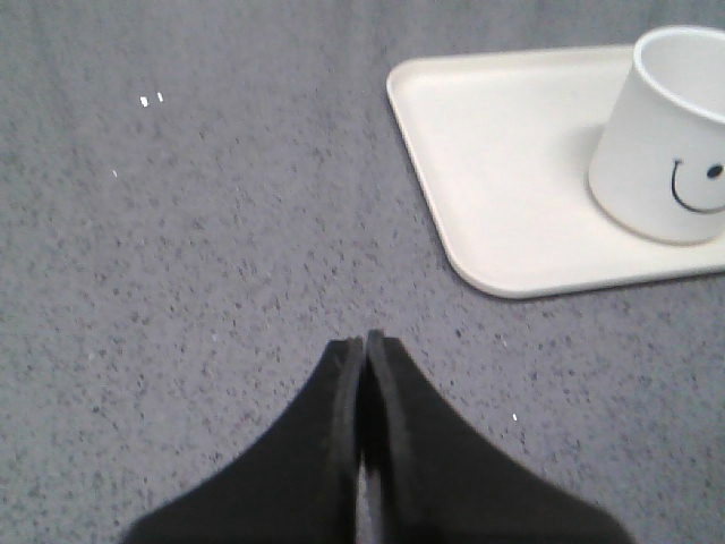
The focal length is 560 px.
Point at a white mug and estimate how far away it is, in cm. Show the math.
Pixel: (658, 163)
Edge pixels: (656, 30), (656, 238)
Span in pixels = 238 − 30 = 208 px
Actual span ≈ 11.7 cm
Distance from the camera = focal length × actual span ÷ span in pixels = 560 × 11.7 ÷ 208 = 31.5 cm
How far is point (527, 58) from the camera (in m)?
0.445
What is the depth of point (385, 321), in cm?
28.7
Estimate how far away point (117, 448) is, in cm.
23.8
